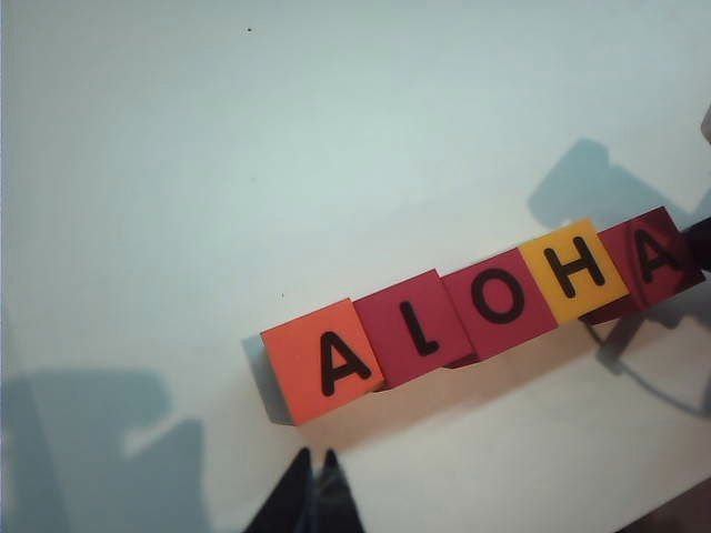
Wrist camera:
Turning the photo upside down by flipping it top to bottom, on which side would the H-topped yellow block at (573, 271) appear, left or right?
Right.
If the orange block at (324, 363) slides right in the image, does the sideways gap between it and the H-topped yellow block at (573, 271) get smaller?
Yes.
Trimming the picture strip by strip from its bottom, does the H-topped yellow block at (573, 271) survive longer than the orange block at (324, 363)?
Yes.
